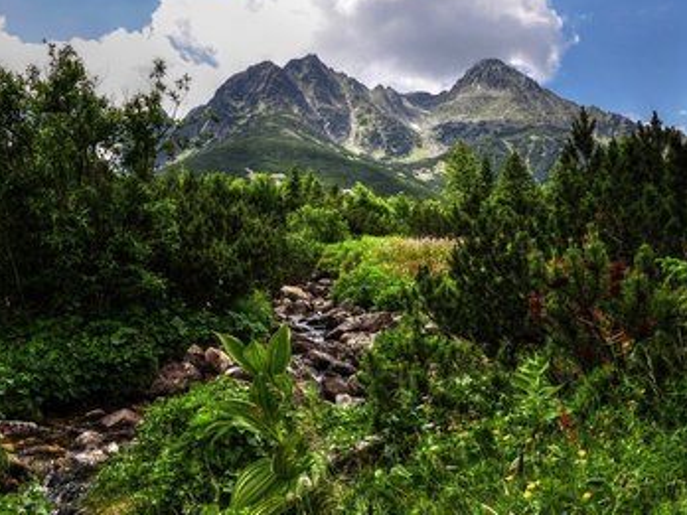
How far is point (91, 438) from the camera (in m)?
9.586
